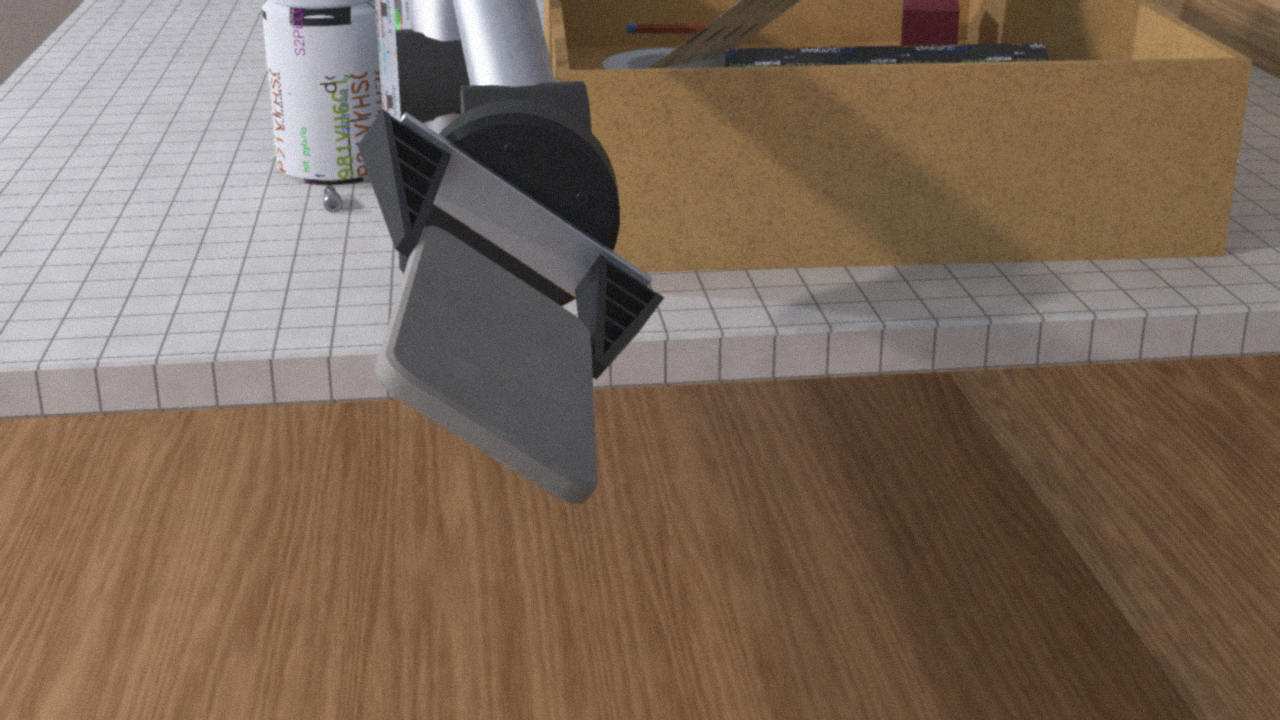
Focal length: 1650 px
Between the phone @ column 494, row 365 and the cube @ column 930, row 22, what's closest to the camera? -> The phone
how far past the bolt @ column 332, row 200 is the point at column 1065, row 47, depth-wise
A rough figure will do. -> 0.2 m
I'd like the distance from the camera to the pencil @ column 664, row 28. A rough figure will do. -> 1.2 m
At what distance from the camera does the point at column 805, row 32 appear? A rough figure will do. -> 1.5 m
Quick one: the point at column 1170, row 0 nearer the lens than the point at column 311, row 214? (yes/no) -> No
What's the depth of the point at column 1001, row 2 in this frame? A rough figure will do. -> 1.4 m
Is distance camera to the point at column 995, row 556 smaller than 3 m? (yes/no) -> Yes
